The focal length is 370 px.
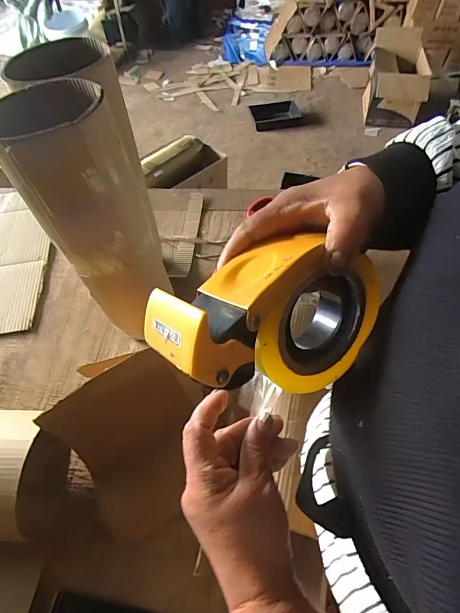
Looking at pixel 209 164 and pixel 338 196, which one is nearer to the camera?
pixel 338 196

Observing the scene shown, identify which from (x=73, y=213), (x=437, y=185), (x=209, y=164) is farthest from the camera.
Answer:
(x=209, y=164)

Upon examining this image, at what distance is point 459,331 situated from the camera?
0.176m

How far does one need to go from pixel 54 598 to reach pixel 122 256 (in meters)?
0.484

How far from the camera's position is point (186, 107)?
7.763ft

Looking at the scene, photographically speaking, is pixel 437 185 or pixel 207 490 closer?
pixel 207 490

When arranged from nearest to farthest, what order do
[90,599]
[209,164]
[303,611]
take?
1. [303,611]
2. [90,599]
3. [209,164]

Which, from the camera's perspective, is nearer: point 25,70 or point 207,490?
point 207,490

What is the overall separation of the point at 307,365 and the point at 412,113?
248.2cm

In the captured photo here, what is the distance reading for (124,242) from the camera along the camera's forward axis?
0.532 m

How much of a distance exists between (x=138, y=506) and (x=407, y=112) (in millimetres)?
2488

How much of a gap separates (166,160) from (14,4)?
171.7cm

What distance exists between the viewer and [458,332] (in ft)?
0.579

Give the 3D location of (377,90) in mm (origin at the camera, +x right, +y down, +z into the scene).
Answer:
(831, -1219, 2105)

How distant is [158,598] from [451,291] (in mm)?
574

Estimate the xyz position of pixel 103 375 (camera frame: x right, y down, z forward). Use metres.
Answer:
(-0.181, 0.098, 0.531)

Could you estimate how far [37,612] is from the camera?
500 mm

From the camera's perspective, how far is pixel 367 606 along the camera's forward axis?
305 millimetres

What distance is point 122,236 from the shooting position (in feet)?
1.713

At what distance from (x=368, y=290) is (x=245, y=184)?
75.88 inches

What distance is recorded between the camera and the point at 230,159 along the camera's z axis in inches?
84.52

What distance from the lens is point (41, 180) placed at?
1.389ft

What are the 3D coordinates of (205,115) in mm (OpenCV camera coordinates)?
(-157, -1209, 2363)
